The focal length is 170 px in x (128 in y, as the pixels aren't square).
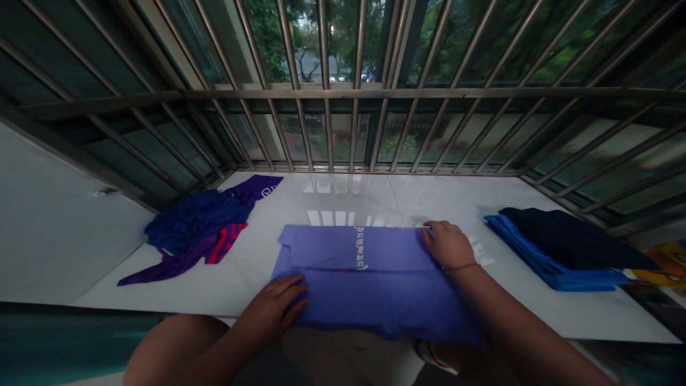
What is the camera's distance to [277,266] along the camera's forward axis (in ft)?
1.474

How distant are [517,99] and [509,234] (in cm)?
56.5

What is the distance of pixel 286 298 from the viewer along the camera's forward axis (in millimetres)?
333

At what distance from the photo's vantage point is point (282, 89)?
1.824ft

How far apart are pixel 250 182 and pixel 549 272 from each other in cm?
103.6

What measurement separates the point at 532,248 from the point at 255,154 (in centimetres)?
128.0

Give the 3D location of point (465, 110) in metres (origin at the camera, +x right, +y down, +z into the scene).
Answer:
(0.444, -0.356, 0.578)

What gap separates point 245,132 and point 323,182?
602 millimetres

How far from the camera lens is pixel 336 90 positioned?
53.7 centimetres

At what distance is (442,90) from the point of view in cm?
52.4

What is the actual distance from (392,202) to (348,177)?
0.325 metres

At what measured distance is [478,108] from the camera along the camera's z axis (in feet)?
2.023

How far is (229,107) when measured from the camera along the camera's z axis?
65.6 centimetres

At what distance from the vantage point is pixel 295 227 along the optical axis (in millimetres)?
541

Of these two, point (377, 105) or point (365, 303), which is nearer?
point (365, 303)

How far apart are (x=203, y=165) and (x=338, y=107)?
643mm

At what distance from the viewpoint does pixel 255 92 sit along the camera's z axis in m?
0.542

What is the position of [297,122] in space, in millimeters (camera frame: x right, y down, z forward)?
(-716, -1520, 2920)

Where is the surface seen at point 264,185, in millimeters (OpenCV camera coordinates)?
(-336, -15, 755)
